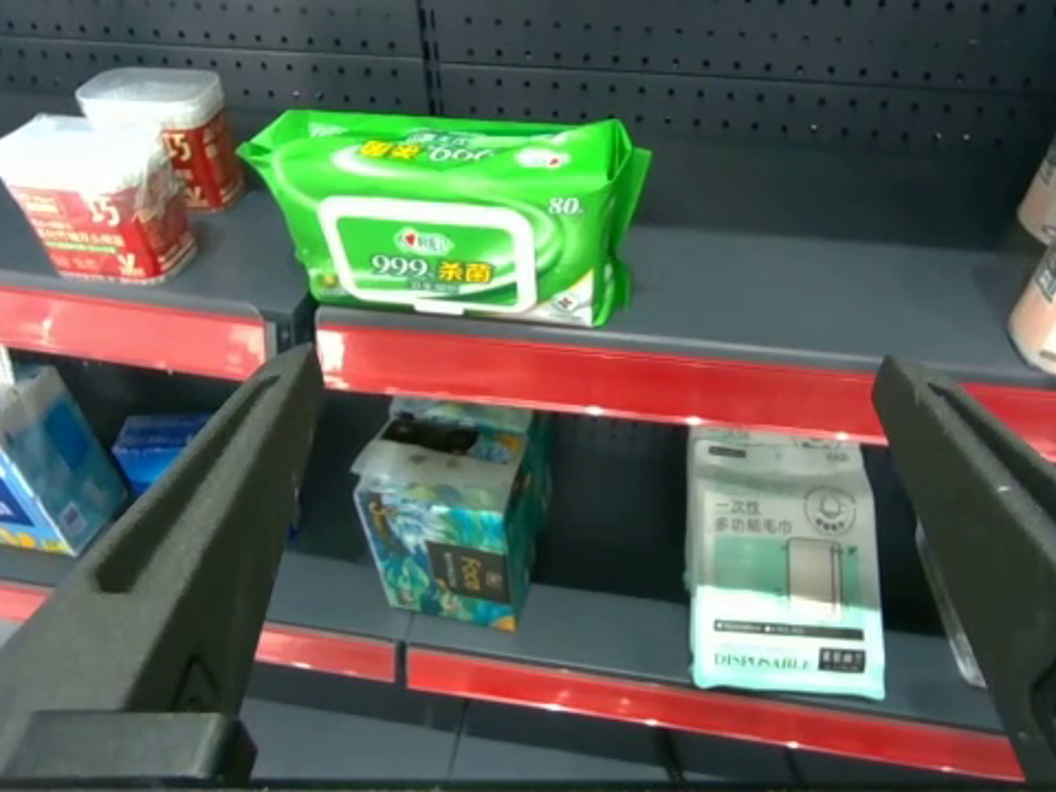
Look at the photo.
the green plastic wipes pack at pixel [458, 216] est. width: 4 inches
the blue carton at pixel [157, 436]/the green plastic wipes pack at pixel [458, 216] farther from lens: the blue carton
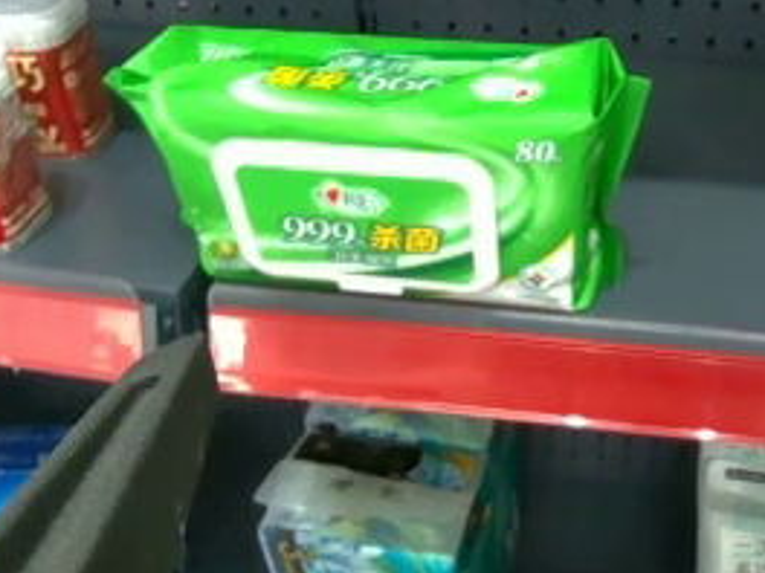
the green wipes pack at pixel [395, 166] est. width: 4 inches
